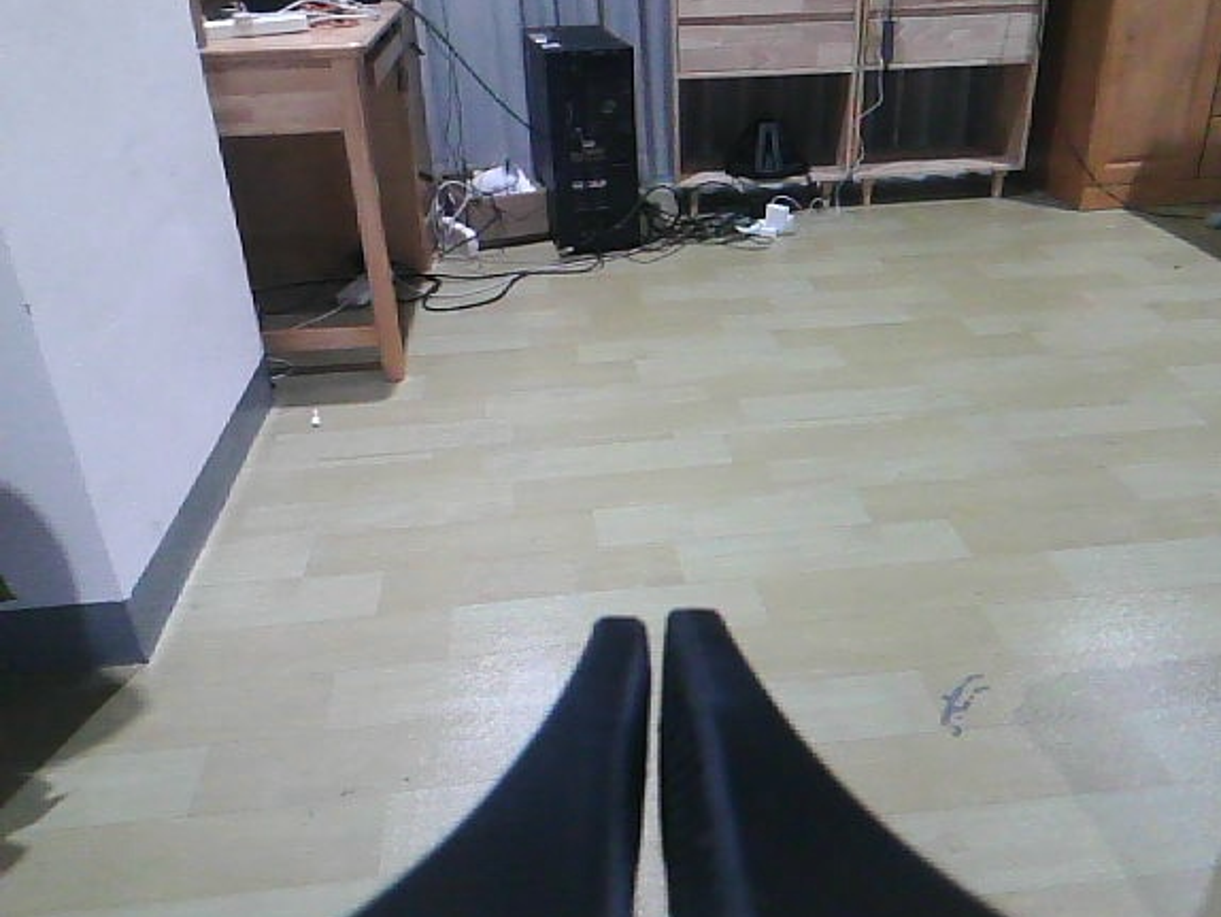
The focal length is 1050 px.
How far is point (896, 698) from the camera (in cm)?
141.4
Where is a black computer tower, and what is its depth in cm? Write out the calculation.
Position in the image: (579, 64)
Edges: (577, 25), (588, 250)
Size in pixels = sqrt((588 - 577)**2 + (250 - 25)**2) = 225 px
Physical size ~ 66.0 cm
Distance = focal length * physical size / size in pixels = 1050 * 66.0 / 225 = 308.0 cm
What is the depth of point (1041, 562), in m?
1.685
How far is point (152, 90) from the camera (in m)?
1.710
